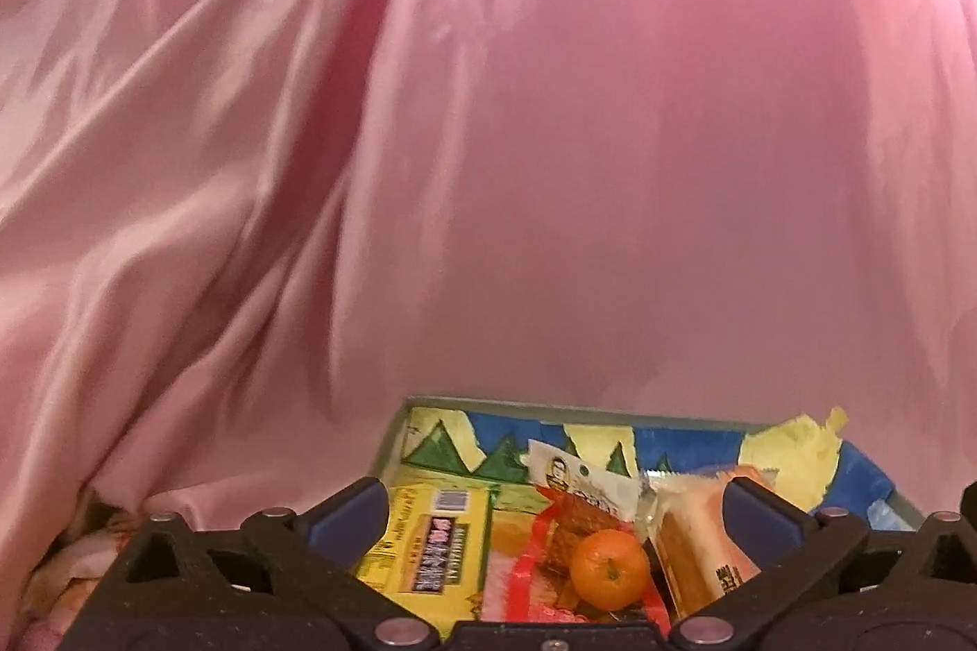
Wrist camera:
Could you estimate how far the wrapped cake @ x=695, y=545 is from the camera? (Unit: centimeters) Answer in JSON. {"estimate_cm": 21}
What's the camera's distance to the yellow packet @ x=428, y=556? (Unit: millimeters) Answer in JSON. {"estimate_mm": 194}
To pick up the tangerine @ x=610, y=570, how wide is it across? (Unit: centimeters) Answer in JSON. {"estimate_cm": 4}
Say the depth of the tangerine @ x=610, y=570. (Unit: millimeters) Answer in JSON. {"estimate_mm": 209}
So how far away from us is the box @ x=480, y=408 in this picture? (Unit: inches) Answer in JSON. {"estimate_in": 15}
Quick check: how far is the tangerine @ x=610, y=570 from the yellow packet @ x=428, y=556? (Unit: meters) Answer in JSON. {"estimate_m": 0.08}
